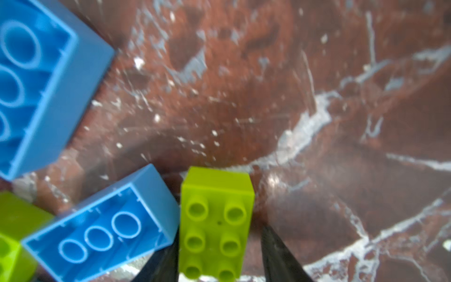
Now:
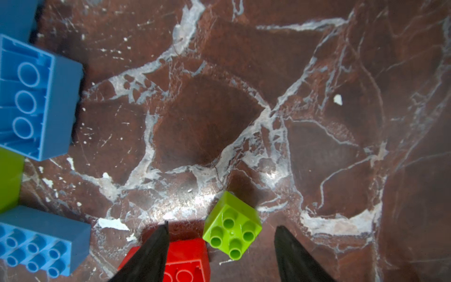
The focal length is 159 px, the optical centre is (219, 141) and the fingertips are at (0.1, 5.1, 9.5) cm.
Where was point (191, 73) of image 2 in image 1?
[288, 188]
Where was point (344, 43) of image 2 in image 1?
out of view
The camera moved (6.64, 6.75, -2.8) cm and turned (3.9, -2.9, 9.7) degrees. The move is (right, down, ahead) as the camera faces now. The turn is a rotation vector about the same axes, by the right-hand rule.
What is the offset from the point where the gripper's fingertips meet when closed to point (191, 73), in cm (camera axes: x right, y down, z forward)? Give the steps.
Match in image 1: (288, 188)
Lens distortion: small
Corrected for the turn = (288, 188) rotated by (-3.9, 2.9, -9.7) degrees = (308, 188)
Disparity in x = 308 - 191 = 117 px
Pixels from centre = 308 - 219 = 89 px
Depth = (focal length × move right - pixels from centre × move ahead) / disparity = (159 × 6.64 - 89 × (-2.8)) / 117 = (1055.76 - (-249.2)) / 117 = 1304.96 / 117 = 11.2 cm
Right of the camera ≈ -2.0 cm
Down from the camera ≈ -4.5 cm
From the fingertips = (right, down, depth) - fingertips = (-2.0, -4.5, 11.2) - (0.1, 5.1, 9.5) = (-2.1, -9.6, 1.7) cm
Would closing now pinch that exact spot? no
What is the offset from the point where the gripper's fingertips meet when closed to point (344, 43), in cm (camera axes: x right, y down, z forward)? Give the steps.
Match in image 1: out of view, so can't triangulate
Depth ≈ 10.5 cm
Right of the camera ≈ 8.2 cm
Down from the camera ≈ -6.1 cm
From the fingertips = (right, down, depth) - fingertips = (8.2, -6.1, 10.5) - (0.1, 5.1, 9.5) = (8.1, -11.2, 1.0) cm
Would closing now pinch that exact spot? no
